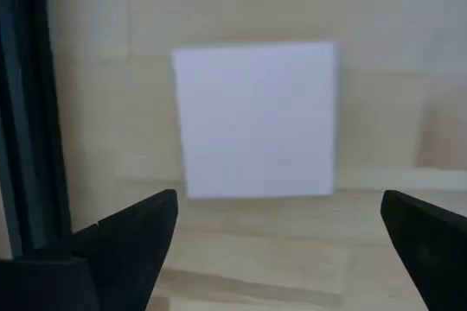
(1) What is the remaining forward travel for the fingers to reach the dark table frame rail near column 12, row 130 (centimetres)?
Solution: 4.3 centimetres
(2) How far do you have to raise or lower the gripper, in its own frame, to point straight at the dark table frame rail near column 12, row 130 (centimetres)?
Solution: Up by 2.0 centimetres
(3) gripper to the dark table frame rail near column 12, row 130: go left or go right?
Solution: Left
